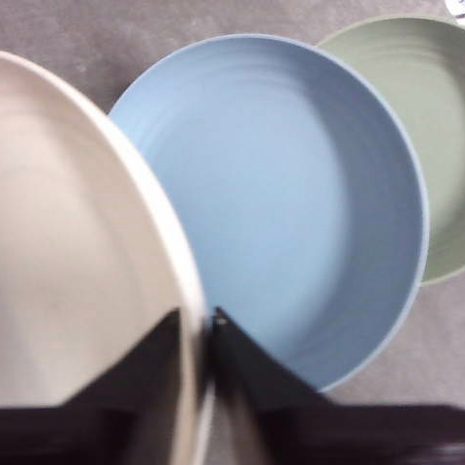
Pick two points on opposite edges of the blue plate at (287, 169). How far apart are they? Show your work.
True size ≈ 17.6 cm
Edge pixels: (212, 39), (377, 351)
Size in the image = √((377 − 212)² + (351 − 39)²) = 353 px
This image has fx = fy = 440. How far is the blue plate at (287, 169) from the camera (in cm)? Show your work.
Depth = focal length × true size ÷ size in the image = 440 × 17.6 ÷ 353 = 21.9 cm
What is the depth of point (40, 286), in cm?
18.4
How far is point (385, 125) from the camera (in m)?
0.199
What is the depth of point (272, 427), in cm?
6.8
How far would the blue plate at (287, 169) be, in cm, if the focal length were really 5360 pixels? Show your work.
Depth = focal length × true size ÷ size in the image = 5360 × 17.6 ÷ 353 = 267.2 cm
